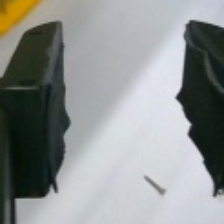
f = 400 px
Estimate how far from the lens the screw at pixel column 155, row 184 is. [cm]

40.7 cm

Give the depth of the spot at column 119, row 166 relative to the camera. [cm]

40.5 cm

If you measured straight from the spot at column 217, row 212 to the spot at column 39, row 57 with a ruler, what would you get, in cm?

36.2 cm

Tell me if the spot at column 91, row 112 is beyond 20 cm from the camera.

yep

